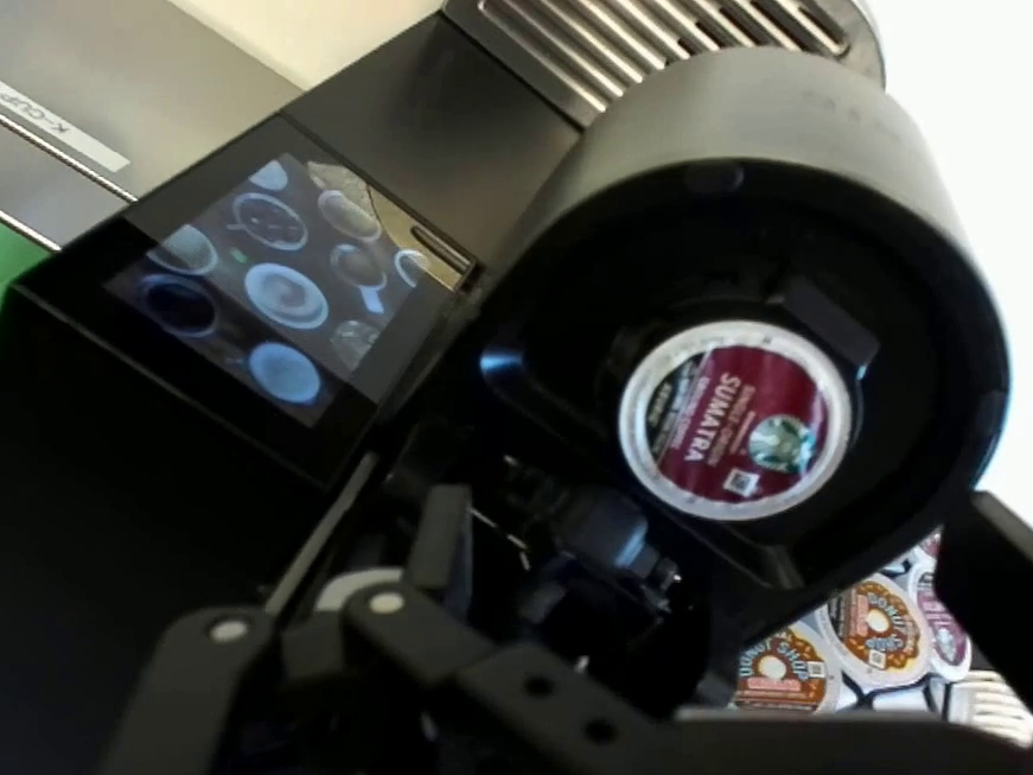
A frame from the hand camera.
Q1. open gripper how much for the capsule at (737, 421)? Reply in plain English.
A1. I'd estimate 5.1 centimetres.

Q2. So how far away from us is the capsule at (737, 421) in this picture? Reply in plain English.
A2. 19.4 centimetres or so.

